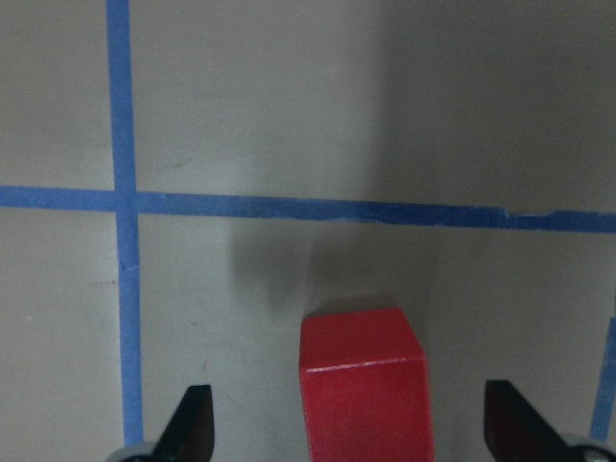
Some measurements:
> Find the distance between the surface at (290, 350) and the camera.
219mm
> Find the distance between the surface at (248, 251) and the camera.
208mm
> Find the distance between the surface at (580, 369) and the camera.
221mm
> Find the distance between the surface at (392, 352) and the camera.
175mm
